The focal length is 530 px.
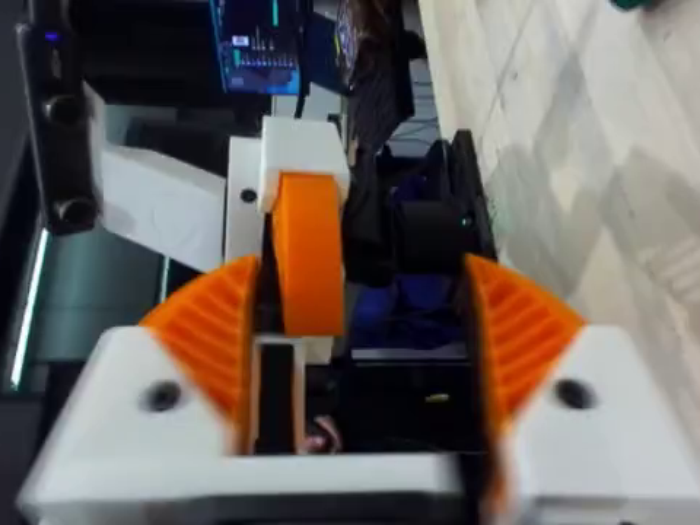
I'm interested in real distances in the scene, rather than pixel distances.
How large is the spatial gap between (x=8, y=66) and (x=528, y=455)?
249.9 cm

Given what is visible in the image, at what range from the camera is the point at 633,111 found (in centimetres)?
24.6

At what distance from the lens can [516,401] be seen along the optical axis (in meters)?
0.112

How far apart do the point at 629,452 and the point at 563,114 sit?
0.251 metres

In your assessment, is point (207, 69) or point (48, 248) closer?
point (207, 69)

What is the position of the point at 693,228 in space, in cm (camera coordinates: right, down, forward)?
(13.6, -1.4, 21.0)

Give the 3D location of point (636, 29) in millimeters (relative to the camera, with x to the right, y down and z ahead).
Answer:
(133, -108, 245)

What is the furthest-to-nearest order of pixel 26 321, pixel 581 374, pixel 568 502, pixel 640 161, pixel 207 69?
pixel 26 321 → pixel 207 69 → pixel 640 161 → pixel 581 374 → pixel 568 502

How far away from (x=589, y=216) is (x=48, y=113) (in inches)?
11.01

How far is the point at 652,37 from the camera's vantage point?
23.4 cm

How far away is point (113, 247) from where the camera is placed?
3792 mm

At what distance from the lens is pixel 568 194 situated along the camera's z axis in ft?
0.993

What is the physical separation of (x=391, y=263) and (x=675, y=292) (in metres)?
0.213

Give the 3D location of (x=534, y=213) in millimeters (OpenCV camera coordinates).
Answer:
(119, -32, 343)

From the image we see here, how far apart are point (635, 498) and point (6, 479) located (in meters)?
1.954

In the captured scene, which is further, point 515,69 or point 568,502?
point 515,69

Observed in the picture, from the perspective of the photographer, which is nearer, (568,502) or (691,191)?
(568,502)

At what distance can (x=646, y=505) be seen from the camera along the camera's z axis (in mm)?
95

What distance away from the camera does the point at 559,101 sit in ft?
1.033

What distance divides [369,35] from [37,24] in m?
0.554

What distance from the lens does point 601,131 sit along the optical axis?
0.889 feet

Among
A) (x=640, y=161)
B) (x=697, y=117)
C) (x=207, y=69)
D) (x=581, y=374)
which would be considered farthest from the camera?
(x=207, y=69)

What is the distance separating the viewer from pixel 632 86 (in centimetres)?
24.7
